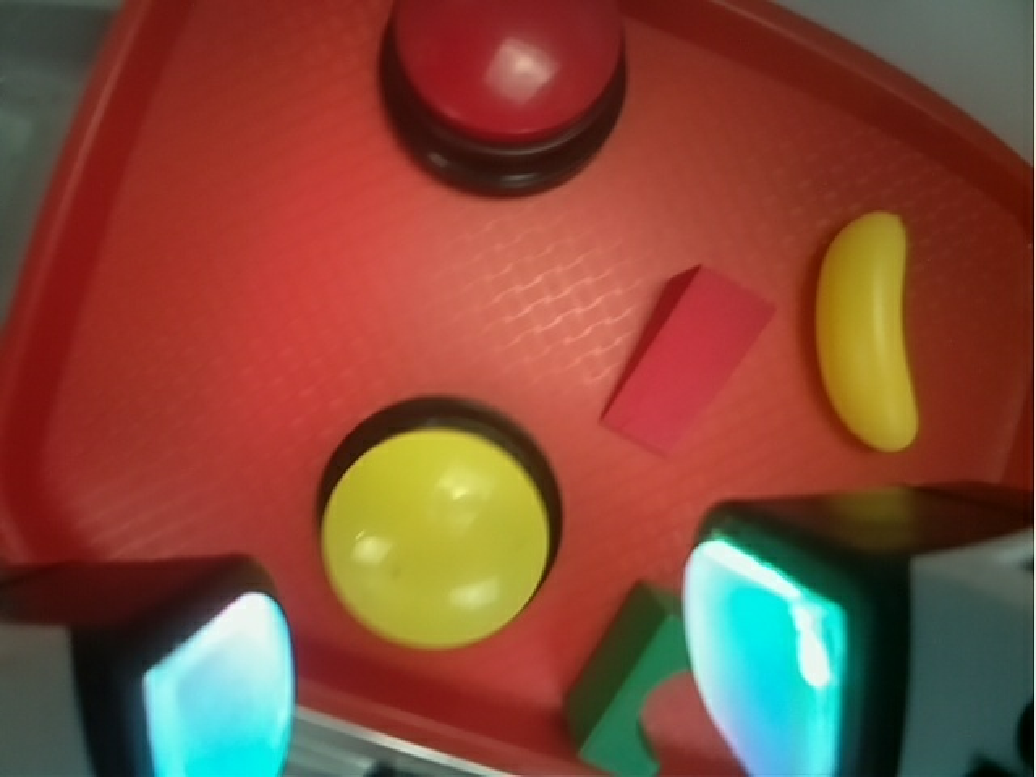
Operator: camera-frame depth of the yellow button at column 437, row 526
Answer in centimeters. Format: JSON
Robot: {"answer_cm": 16.2}
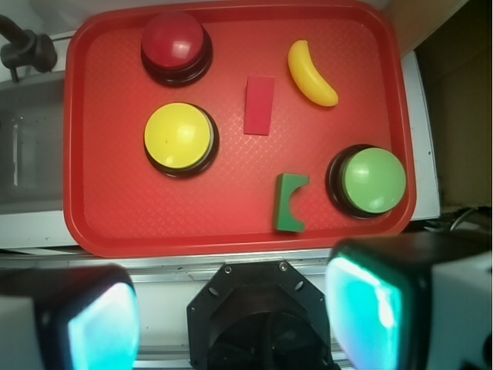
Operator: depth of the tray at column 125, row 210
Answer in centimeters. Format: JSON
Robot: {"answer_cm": 29.1}
